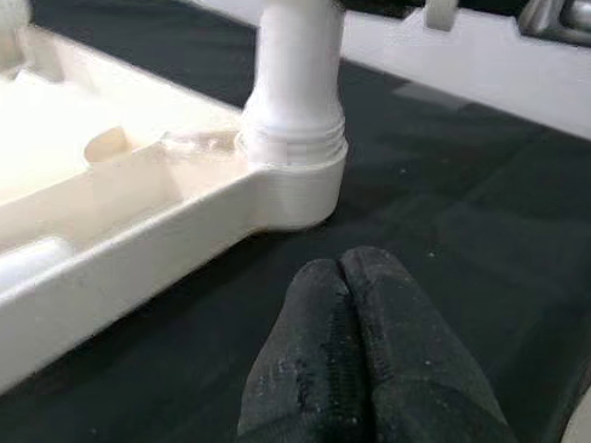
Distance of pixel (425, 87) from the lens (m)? 0.468 m
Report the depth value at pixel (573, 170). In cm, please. 35.2 cm
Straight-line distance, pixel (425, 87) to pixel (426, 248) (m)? 0.253 m
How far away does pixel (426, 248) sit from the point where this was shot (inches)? 10.5 in
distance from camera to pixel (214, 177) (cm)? 25.2 cm
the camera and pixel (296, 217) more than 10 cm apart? yes
